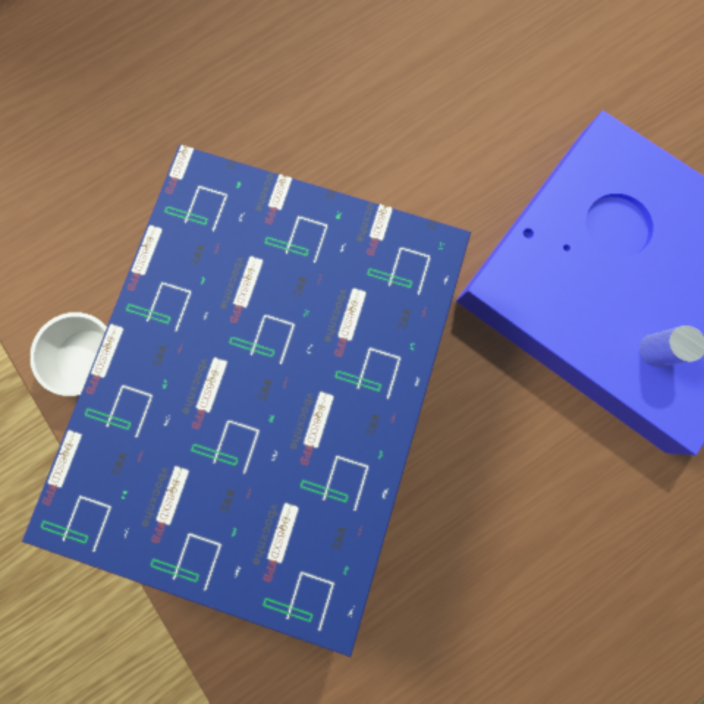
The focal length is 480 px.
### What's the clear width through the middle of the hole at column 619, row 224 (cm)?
4.5

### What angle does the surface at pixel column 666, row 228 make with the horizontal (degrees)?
0

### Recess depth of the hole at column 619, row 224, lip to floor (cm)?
0.5

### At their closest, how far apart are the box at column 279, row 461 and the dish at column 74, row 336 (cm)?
2.0

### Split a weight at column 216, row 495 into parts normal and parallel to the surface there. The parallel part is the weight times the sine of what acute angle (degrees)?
0

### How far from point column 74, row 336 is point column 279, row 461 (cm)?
19.0

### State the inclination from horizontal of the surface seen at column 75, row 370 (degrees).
0

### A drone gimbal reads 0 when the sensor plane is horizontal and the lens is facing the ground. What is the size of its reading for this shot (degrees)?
11

